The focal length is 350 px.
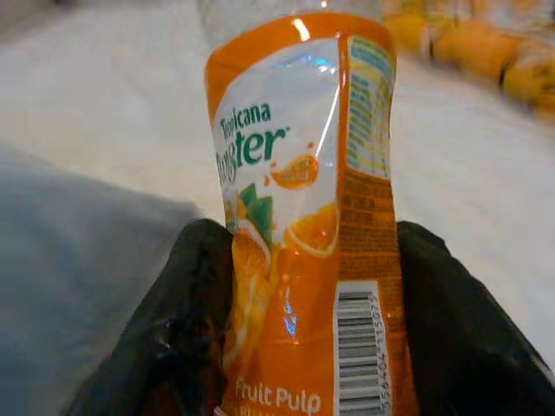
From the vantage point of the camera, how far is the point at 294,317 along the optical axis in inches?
2.66

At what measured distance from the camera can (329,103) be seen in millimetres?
74

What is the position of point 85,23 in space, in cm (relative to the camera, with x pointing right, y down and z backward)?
(-43.7, -41.6, -81.2)

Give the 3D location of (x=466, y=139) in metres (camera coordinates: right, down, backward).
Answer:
(0.182, -0.062, -0.337)

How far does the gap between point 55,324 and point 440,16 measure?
506mm

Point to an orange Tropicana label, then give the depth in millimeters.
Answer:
(303, 198), 72 millimeters

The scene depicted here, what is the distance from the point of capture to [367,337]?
69 mm

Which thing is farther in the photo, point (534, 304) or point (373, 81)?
point (534, 304)

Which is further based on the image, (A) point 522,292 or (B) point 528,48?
(B) point 528,48

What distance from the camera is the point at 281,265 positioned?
7.0 cm

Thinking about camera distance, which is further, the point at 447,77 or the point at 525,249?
the point at 447,77

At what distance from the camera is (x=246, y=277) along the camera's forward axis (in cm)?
7.4

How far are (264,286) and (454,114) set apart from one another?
0.368 meters

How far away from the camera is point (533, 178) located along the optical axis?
292 millimetres

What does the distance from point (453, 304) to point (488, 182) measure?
0.274m

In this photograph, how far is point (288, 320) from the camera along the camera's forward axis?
6.8 cm

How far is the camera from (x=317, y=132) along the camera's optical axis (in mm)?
73
